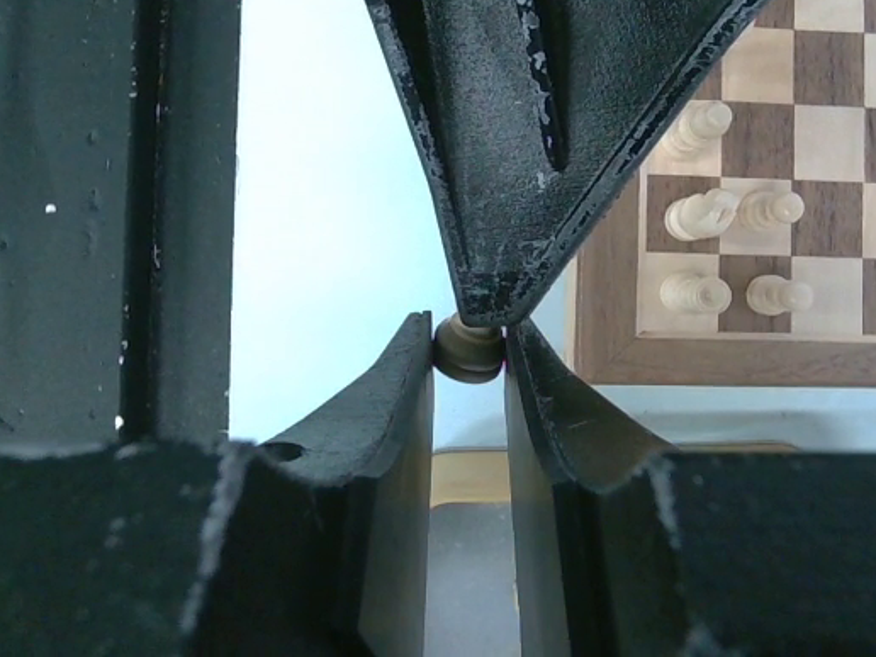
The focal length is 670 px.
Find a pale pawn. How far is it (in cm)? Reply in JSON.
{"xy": [776, 296], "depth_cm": 24.1}
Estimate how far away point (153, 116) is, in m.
0.274
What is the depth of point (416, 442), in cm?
8.1
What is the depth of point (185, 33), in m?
0.276
